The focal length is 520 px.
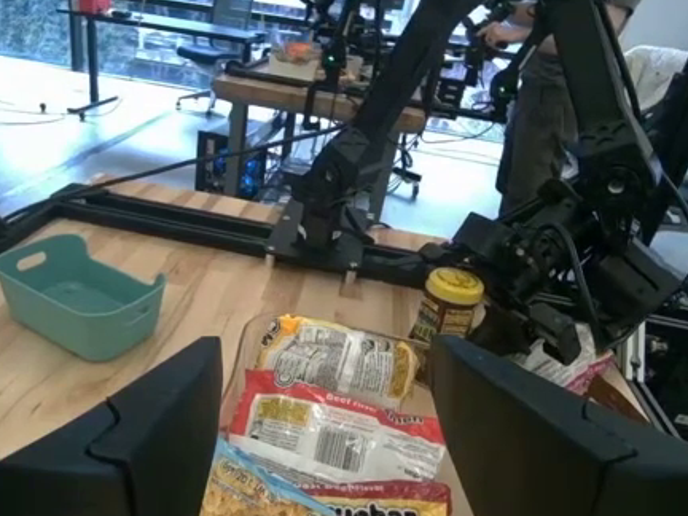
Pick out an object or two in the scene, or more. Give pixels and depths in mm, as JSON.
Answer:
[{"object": "yellow-lidded jar", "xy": [449, 308], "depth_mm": 501}]

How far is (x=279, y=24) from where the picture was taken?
4077mm

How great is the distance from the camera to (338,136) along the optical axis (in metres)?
0.621

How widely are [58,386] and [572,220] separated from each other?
47.3cm

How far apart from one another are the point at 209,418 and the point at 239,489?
0.494 feet

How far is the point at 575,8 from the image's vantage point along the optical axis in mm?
466

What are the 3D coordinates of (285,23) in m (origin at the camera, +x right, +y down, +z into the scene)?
(-0.467, -1.850, 4.071)

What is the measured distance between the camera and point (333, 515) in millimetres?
227

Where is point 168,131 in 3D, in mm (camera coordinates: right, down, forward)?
(-1425, -1024, 4059)

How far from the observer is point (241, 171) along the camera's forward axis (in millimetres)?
2056

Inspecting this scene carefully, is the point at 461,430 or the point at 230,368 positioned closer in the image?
the point at 461,430

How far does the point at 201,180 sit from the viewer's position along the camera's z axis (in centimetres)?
261.0

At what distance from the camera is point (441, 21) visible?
52.7cm

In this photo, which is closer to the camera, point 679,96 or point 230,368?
point 230,368

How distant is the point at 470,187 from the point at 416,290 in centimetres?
328.0

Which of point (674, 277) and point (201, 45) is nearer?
point (674, 277)

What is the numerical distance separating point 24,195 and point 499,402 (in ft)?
10.276

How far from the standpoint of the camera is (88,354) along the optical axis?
0.437 m
